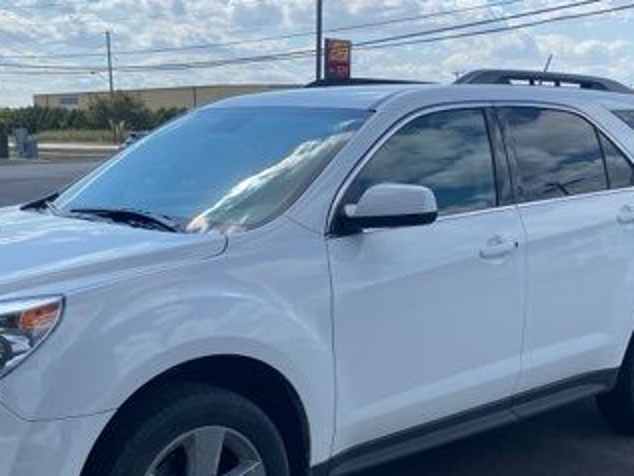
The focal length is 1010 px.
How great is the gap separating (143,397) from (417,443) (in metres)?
1.34

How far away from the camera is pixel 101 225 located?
12.6ft

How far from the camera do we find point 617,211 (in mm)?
5021

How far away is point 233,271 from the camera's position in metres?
3.42

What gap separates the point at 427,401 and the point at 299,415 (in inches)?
27.0

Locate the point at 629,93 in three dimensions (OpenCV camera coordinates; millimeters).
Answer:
(1714, -790, 5719)

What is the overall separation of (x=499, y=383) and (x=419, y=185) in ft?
3.14

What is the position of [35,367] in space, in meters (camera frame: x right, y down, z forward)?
(-0.82, 0.38, 2.89)

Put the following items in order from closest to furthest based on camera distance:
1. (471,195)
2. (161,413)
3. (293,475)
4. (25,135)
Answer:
(161,413) → (293,475) → (471,195) → (25,135)

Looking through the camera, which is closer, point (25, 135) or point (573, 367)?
point (573, 367)

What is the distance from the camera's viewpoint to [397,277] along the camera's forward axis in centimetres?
389

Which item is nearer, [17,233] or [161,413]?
[161,413]

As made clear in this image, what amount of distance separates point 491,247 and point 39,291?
79.2 inches

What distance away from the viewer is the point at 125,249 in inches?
133

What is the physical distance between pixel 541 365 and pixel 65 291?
7.88ft

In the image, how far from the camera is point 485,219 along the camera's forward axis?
4.33 m

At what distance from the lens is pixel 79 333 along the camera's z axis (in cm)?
298

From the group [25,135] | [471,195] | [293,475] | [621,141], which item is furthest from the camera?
[25,135]

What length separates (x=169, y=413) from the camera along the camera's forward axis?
3.15m

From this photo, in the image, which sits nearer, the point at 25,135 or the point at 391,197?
the point at 391,197

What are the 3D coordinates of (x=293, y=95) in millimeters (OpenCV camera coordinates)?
(-110, -639, 4610)

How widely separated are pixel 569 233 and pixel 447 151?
2.56 feet

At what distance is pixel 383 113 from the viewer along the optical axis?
4133mm
